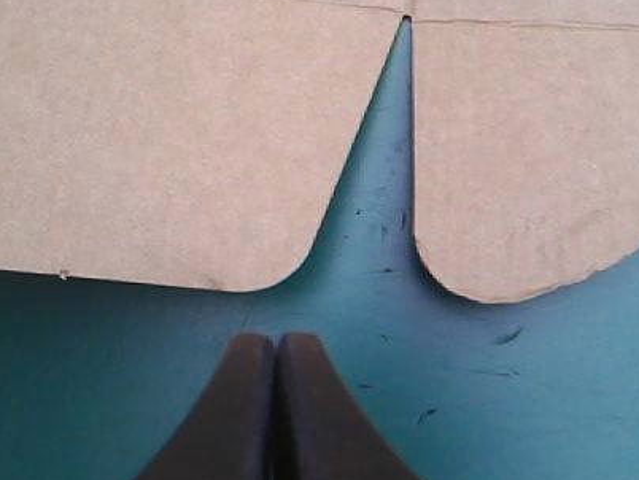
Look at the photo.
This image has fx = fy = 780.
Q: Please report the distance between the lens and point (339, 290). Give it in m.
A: 0.236
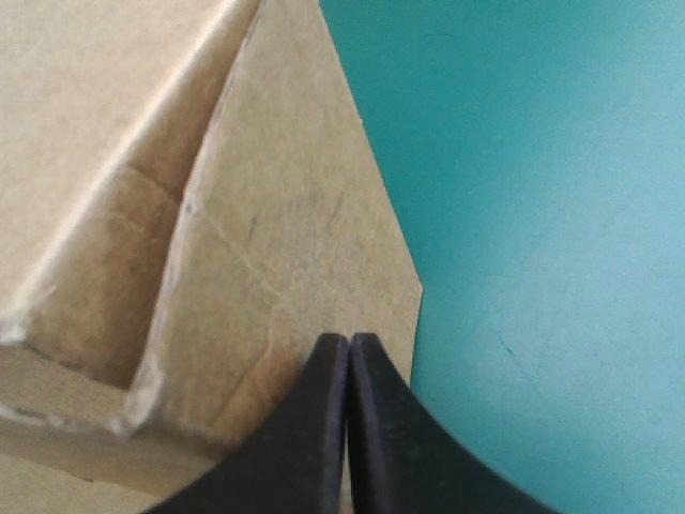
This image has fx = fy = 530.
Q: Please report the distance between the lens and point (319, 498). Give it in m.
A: 0.061
